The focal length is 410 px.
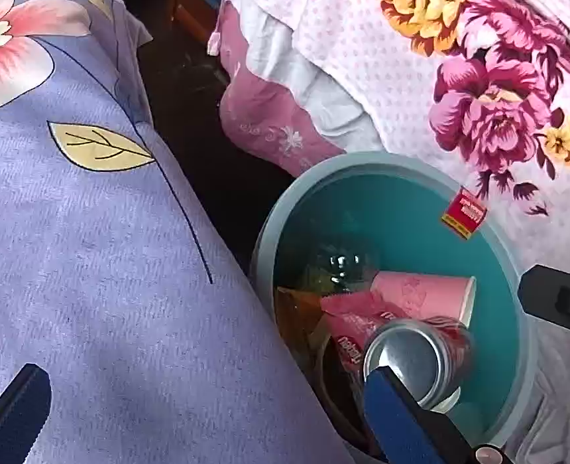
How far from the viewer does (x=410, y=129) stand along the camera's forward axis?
380 millimetres

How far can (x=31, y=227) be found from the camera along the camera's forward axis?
0.144 metres

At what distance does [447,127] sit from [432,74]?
5.1 centimetres

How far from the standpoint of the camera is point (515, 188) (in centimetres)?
31.9

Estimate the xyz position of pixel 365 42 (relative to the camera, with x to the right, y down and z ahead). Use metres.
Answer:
(0.091, -0.196, 0.388)

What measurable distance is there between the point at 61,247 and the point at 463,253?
12.45 inches

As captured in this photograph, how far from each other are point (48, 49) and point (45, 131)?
6.8 centimetres

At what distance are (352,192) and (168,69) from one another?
77.7cm

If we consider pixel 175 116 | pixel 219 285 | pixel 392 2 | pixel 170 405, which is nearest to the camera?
pixel 170 405

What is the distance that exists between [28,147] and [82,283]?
7.3 centimetres

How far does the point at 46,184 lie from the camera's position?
0.503ft

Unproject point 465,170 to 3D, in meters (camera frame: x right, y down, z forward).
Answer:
(0.169, -0.058, 0.348)

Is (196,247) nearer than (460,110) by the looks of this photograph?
Yes

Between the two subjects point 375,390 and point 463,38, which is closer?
point 375,390

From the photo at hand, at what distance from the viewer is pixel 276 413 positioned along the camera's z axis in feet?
0.464

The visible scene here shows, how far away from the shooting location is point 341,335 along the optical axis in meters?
0.269

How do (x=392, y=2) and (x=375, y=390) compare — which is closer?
(x=375, y=390)

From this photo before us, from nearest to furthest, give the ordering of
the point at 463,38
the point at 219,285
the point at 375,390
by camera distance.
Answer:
the point at 375,390, the point at 219,285, the point at 463,38

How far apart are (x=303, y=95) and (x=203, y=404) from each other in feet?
1.480

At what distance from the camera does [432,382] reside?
0.219 meters

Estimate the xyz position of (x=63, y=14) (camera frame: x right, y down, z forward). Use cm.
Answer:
(-13.9, -15.0, 21.6)

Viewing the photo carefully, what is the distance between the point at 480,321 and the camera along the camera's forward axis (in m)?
0.329

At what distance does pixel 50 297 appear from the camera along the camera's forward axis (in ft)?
0.442
